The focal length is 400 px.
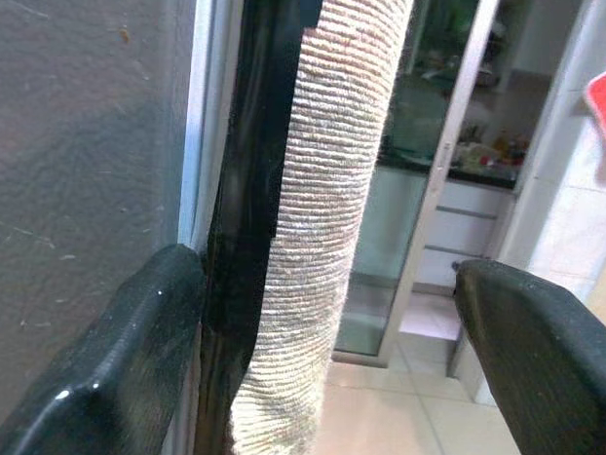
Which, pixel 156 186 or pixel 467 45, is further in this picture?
pixel 467 45

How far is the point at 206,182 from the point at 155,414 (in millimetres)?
48

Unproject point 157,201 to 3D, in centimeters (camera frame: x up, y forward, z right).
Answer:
(0.6, 8.8, -3.2)

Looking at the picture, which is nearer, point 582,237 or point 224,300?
point 224,300

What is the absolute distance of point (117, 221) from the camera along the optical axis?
8.7 centimetres

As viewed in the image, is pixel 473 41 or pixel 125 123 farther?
pixel 473 41

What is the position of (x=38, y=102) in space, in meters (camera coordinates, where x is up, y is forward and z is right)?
(0.024, 0.077, -0.051)

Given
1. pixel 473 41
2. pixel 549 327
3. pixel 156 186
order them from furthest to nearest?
pixel 473 41 → pixel 156 186 → pixel 549 327

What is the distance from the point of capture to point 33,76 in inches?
2.98

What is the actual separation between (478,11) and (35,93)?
1.278m

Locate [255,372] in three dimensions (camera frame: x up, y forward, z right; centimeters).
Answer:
(-3.5, 9.5, -1.1)

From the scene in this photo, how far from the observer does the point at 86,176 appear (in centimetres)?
8.3

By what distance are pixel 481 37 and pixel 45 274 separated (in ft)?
4.228

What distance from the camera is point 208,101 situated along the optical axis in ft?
0.278

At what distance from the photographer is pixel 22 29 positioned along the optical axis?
0.073 metres

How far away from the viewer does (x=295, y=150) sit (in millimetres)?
81

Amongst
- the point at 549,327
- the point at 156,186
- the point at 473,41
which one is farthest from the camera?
the point at 473,41

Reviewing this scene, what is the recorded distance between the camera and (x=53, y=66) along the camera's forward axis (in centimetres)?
7.6

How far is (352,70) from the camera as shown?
0.078 m

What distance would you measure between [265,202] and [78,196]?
1.57 inches

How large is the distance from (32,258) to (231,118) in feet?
0.178

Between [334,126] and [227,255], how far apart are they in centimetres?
3.6

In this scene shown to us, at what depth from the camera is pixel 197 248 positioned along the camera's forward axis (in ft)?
0.312
